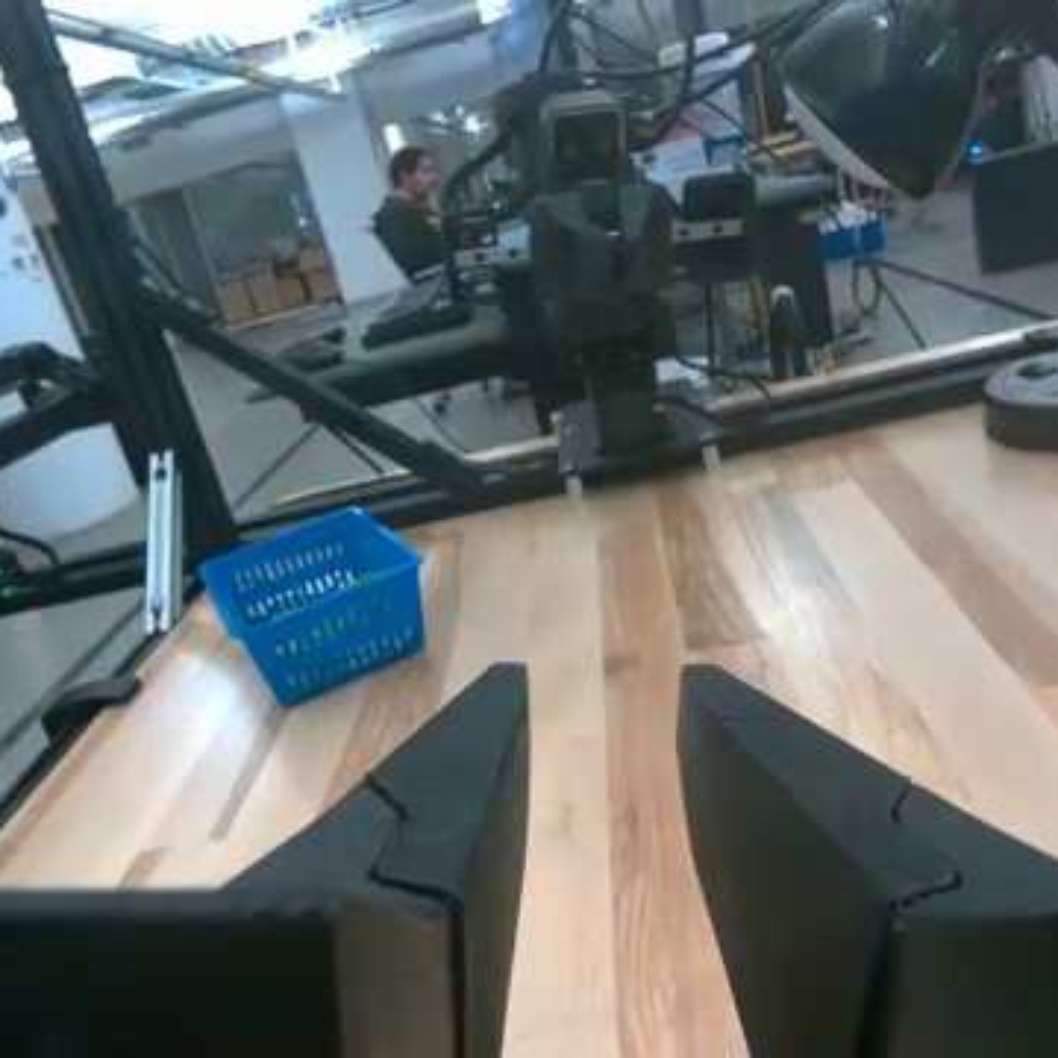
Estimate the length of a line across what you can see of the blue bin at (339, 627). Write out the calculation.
Physical span ≈ 10.5 cm
Edges: (239, 637), (418, 561)
Apparent span = √((418 - 239)² + (637 - 561)²) = 194 px
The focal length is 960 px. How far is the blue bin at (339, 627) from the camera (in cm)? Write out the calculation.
Distance from the camera = focal length × physical span / apparent span = 960 × 10.5 / 194 = 52.0 cm
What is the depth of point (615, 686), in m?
0.474
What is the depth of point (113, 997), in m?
0.036
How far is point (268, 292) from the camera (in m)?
4.373
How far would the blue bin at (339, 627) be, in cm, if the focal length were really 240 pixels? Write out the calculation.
Distance from the camera = focal length × physical span / apparent span = 240 × 10.5 / 194 = 13.0 cm
